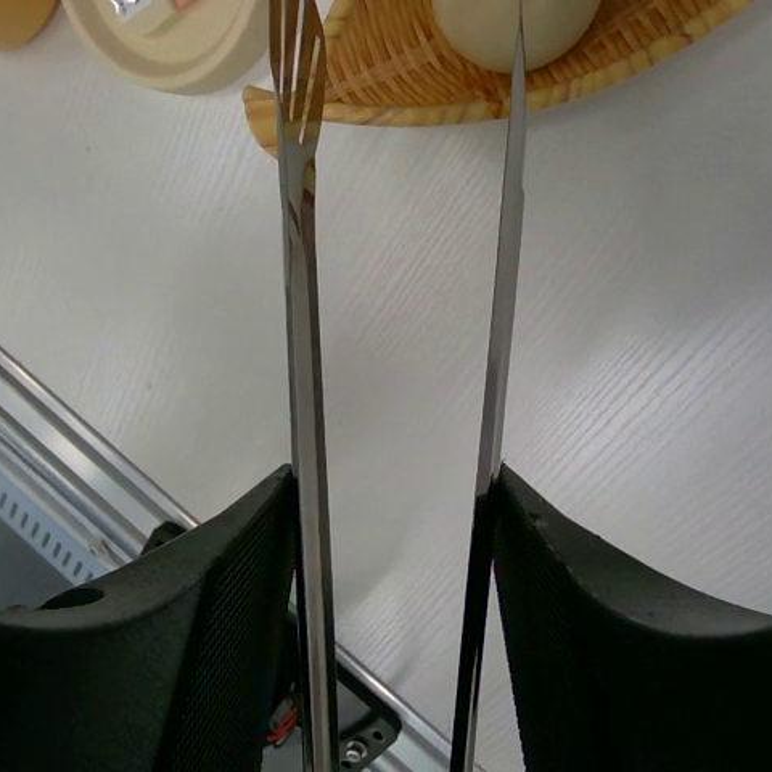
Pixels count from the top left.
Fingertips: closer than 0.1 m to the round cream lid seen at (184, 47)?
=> No
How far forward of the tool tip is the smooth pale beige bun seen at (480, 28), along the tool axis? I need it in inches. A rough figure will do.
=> 6 in
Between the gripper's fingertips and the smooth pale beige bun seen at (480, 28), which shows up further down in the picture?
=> The gripper's fingertips
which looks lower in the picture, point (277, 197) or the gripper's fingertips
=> The gripper's fingertips
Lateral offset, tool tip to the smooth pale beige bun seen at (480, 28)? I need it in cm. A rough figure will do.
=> 3 cm right
